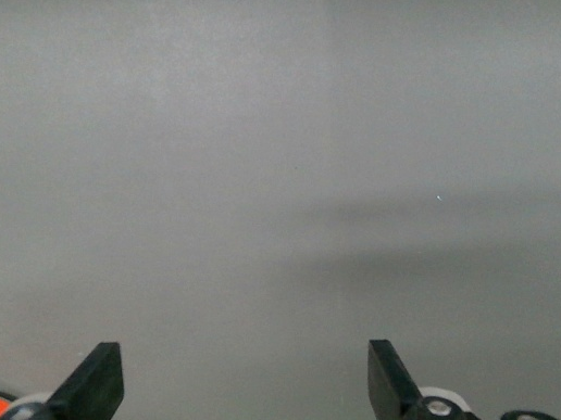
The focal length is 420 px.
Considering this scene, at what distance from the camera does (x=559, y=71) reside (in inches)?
20.37

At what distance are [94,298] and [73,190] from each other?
0.512 ft

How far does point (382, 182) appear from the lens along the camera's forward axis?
54.9 cm

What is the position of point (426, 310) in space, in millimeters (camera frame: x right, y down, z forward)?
(204, 141, 590)

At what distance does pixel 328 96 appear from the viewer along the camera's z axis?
524 millimetres

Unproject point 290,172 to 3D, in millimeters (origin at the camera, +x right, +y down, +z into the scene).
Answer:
(13, -49, 546)

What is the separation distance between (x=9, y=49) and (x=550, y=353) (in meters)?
0.833

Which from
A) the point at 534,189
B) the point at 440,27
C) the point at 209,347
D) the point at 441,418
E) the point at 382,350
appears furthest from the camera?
the point at 209,347

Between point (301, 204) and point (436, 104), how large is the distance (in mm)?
210

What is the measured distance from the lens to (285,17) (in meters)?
0.503

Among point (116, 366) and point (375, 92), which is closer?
point (116, 366)

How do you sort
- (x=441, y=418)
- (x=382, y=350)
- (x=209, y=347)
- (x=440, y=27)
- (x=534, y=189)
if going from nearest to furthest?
(x=441, y=418), (x=382, y=350), (x=440, y=27), (x=534, y=189), (x=209, y=347)

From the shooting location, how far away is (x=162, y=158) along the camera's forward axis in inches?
21.33

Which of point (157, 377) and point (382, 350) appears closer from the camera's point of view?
point (382, 350)

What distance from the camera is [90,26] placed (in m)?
0.505

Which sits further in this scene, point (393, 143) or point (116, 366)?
point (393, 143)

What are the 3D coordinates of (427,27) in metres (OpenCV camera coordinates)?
(0.177, -0.220, 0.506)

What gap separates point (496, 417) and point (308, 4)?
2.093ft

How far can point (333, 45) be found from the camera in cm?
51.0

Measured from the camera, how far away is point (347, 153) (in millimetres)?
540

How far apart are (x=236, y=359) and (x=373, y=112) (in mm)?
393

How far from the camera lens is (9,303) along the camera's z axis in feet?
1.933

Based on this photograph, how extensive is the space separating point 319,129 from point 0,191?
16.93 inches
